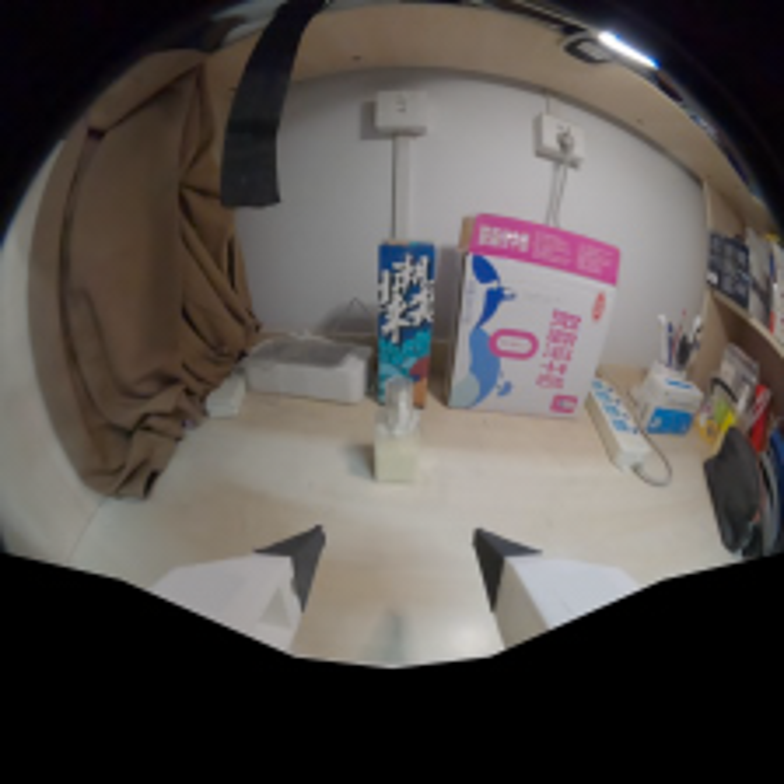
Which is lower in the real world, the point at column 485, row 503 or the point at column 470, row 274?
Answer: It's the point at column 485, row 503.
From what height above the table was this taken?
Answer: It's 0.257m up.
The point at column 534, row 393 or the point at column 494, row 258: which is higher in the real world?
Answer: The point at column 494, row 258 is higher.
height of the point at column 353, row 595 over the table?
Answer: Its height is 0.000m.
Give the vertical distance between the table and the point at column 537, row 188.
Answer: It's 0.363m up.
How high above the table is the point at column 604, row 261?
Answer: Its height is 0.254m.
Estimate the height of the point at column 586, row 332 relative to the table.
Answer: It's 0.149m up.
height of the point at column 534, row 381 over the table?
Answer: Its height is 0.063m.
